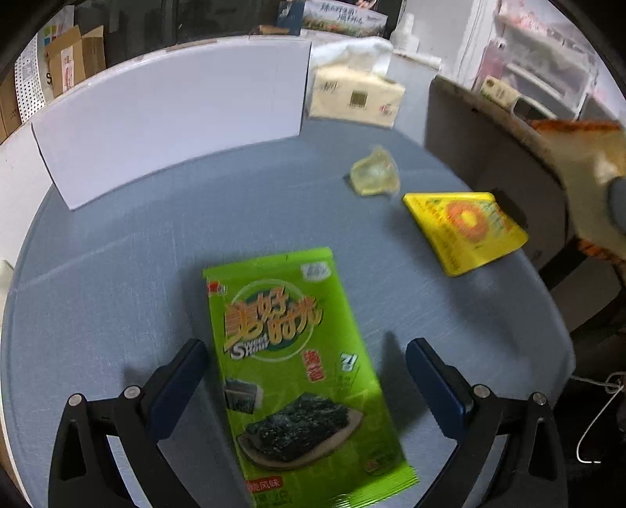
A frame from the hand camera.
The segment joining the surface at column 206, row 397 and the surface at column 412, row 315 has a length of 0.130 m.
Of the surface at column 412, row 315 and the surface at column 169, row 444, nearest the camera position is the surface at column 169, row 444.
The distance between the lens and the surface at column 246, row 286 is 0.124 m.
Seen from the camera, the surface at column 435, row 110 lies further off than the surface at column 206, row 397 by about 0.403 m.
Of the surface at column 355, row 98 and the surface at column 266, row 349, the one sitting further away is the surface at column 355, row 98.
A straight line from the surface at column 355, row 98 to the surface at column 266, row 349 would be 0.336 m long.
